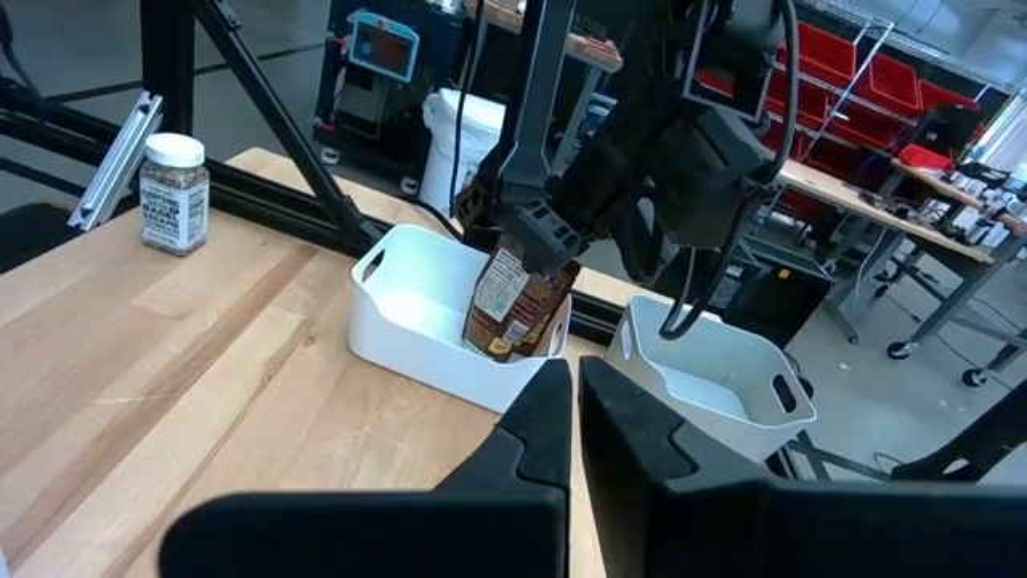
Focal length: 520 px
Question: If this photo were cropped to just its right half, would most of the jar near (x=172, y=174) survive the crop?
Answer: no

Question: With x increasing to the right across the image, is the x-coordinate of the jar near (x=172, y=174) less than that of the brown packet near (x=511, y=302)?
Answer: yes

Question: If you rotated this photo by 180 degrees, would the jar near (x=172, y=174) be the lower of the two, compared with the brown packet near (x=511, y=302)?
Answer: yes

